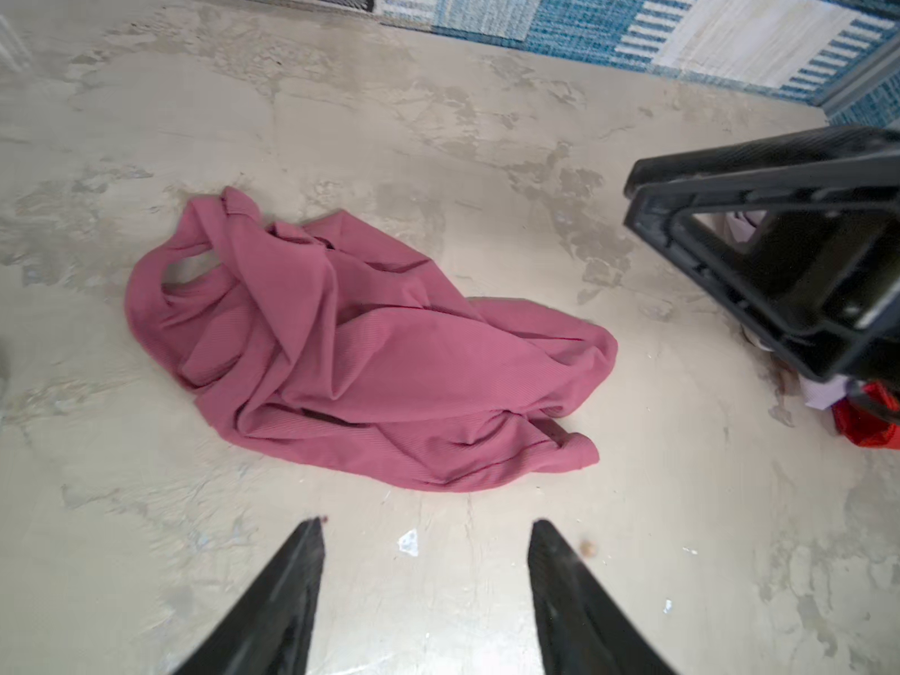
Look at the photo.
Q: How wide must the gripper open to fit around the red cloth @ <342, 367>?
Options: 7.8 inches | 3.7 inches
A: 7.8 inches
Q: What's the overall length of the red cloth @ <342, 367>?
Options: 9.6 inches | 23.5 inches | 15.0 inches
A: 15.0 inches
